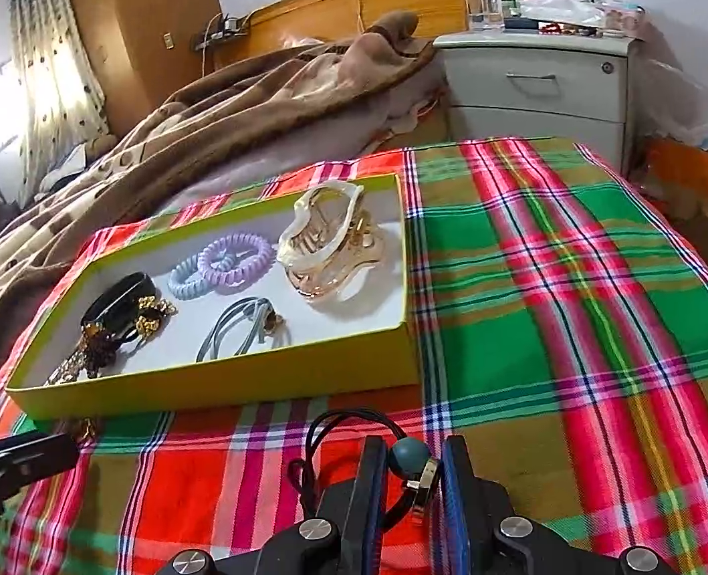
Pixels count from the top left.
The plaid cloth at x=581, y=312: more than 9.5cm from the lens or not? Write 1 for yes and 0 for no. 1
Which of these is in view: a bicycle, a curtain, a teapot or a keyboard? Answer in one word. Curtain
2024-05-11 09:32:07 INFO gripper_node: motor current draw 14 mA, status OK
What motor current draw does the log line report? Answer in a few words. 14 mA
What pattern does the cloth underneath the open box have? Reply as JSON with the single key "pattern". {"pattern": "plaid"}
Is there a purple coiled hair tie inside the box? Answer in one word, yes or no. Yes
